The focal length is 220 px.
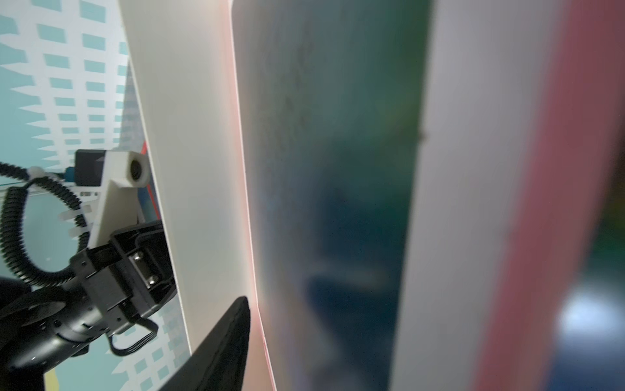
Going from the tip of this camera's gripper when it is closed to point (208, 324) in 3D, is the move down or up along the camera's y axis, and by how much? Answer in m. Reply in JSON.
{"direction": "down", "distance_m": 0.051}

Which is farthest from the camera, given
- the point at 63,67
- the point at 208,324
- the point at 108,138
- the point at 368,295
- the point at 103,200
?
the point at 108,138

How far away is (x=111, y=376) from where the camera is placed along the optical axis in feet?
2.276

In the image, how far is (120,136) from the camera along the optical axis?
0.600 meters

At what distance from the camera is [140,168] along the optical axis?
0.212 metres

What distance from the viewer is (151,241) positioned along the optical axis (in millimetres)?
204

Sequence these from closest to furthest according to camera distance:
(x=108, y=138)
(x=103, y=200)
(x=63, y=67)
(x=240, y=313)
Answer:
(x=240, y=313) → (x=103, y=200) → (x=63, y=67) → (x=108, y=138)

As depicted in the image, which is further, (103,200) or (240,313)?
(103,200)

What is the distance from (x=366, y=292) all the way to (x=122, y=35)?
0.558 metres

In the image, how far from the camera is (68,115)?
516mm

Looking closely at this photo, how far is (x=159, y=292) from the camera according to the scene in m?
0.198

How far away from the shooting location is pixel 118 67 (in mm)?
451

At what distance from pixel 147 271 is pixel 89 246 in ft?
0.165

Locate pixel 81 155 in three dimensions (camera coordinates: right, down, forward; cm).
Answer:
(-21.4, -3.0, 20.6)

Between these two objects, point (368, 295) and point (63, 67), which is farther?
point (63, 67)

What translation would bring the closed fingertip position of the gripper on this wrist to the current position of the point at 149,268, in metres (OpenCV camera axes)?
(-0.143, 0.016, 0.101)

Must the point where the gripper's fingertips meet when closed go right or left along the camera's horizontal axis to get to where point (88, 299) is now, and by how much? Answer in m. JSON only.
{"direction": "left", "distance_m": 0.189}

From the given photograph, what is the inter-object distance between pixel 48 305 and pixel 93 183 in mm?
102

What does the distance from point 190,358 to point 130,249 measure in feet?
0.578

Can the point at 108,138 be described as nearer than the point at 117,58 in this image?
No

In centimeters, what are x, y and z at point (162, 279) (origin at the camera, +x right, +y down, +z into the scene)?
(-13.4, 7.7, 20.2)

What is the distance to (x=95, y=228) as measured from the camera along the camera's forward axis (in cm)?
19.2

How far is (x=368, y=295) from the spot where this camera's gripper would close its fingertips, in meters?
0.046

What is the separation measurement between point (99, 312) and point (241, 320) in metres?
0.184

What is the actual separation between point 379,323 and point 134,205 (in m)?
0.250

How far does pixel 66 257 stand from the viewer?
2.295 feet

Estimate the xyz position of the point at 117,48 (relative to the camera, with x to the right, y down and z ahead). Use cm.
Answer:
(-36.3, -25.1, 41.6)
